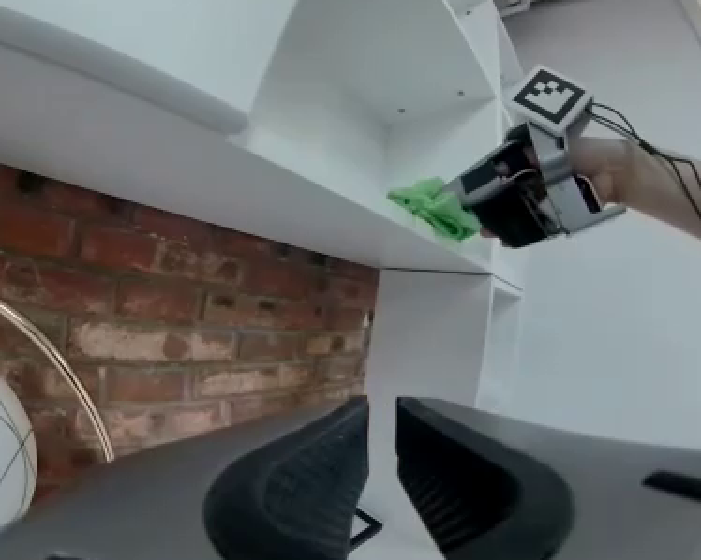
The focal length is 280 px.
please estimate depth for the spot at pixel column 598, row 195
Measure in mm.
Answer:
The spot at pixel column 598, row 195 sits about 193 mm away.
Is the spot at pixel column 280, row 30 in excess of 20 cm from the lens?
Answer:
No
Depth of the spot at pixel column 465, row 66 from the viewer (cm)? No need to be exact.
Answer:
I'd estimate 36 cm.
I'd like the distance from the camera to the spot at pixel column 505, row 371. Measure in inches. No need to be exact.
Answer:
Roughly 24 in.
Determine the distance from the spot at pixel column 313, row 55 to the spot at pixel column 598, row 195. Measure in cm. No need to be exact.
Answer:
It's about 47 cm.
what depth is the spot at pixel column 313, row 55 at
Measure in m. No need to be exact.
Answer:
0.40 m.
